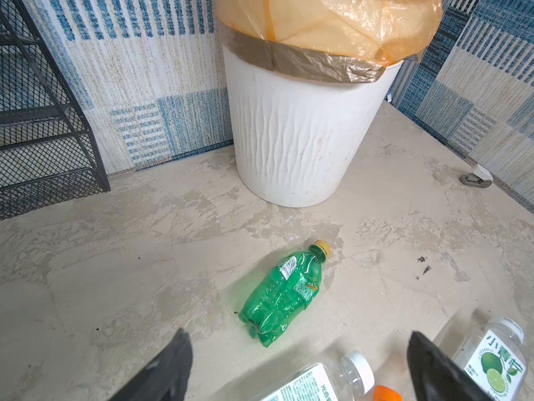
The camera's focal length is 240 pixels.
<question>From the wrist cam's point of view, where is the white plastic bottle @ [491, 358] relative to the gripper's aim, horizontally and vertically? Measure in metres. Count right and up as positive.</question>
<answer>(0.248, -0.212)</answer>
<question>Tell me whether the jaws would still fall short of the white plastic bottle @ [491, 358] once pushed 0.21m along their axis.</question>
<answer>no</answer>
